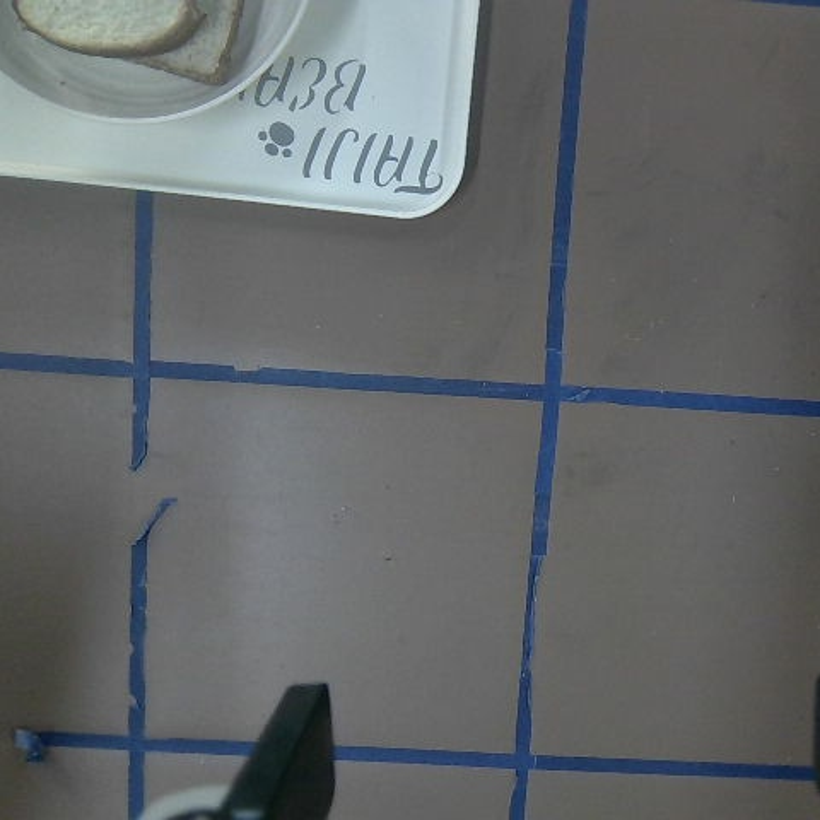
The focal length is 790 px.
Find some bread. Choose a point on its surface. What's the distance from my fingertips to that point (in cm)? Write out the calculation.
Where the fingertips would meet: at (567, 696), depth ≈ 16.0 cm
Bread: at (89, 26), depth ≈ 40.3 cm
Ahead = object depth − fingertip depth = 40.3 − 16.0 = 24.3 cm
Right of the fingertips ≈ -22.6 cm
Down from the fingertips ≈ -25.3 cm
Distance = √(ahead² + right² + down²) = √(24.3² + (-22.6)² + (-25.3)²) = 41.7 cm
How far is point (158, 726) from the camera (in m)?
0.50
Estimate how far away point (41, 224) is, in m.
0.46
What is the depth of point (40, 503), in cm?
47.7
